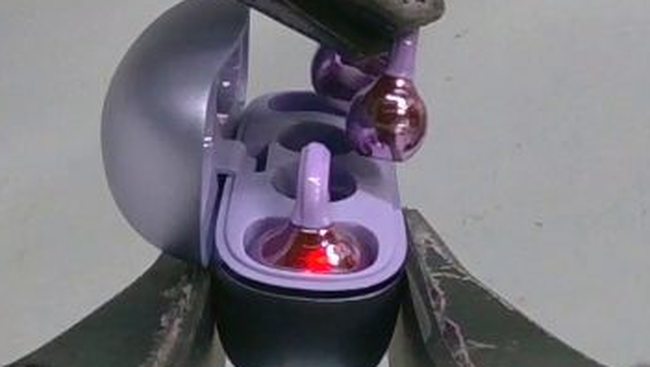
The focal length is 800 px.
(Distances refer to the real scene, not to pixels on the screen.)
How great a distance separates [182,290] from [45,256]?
0.347 m

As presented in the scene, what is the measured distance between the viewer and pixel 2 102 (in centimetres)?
46.7

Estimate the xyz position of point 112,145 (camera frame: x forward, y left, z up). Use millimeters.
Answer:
(113, 30, 5)

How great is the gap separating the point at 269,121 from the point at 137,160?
0.023 m

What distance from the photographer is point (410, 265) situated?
0.109 metres

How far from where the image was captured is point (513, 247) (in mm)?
369

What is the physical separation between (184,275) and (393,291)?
0.029m

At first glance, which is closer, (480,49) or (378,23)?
(378,23)

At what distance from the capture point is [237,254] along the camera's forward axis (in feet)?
0.357

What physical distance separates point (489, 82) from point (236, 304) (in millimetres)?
321

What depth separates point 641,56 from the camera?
0.384 meters

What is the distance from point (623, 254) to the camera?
0.356 meters

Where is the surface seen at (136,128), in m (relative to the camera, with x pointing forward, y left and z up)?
(0.109, 0.026, 0.008)

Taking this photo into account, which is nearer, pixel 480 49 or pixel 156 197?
pixel 156 197

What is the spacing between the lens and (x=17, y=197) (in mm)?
442

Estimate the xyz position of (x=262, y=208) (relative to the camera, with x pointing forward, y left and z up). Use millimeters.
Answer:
(114, 9, -3)

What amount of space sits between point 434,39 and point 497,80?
4.1 cm

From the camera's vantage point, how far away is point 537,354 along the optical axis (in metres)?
0.083

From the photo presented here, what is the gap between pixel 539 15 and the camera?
1.327ft

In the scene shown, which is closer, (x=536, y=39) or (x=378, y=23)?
(x=378, y=23)

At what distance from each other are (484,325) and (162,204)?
0.158 ft
